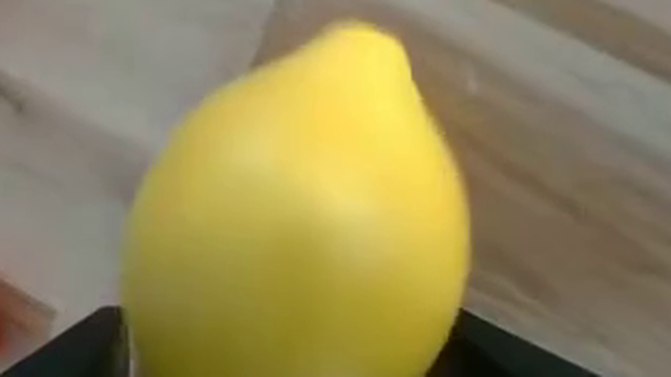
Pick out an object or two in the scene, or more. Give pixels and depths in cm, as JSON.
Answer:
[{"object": "lemon", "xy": [295, 252], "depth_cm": 8.6}]

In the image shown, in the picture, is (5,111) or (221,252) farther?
(5,111)

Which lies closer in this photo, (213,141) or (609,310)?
(213,141)

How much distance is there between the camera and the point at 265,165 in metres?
0.086

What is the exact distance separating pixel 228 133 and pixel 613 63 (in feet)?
0.165

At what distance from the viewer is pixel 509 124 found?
0.104m

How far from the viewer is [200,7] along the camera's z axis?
0.345 feet

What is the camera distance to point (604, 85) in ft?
0.327

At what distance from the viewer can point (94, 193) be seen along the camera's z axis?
4.77 inches

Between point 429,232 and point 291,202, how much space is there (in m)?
0.017

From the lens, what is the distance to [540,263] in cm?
11.0

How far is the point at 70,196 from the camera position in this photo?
0.401ft

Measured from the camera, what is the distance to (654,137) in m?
0.101

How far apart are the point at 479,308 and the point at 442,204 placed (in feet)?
0.103

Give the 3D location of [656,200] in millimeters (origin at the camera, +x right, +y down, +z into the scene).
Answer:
(42, 2, 104)

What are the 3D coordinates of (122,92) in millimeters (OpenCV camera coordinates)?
(-35, -16, 113)
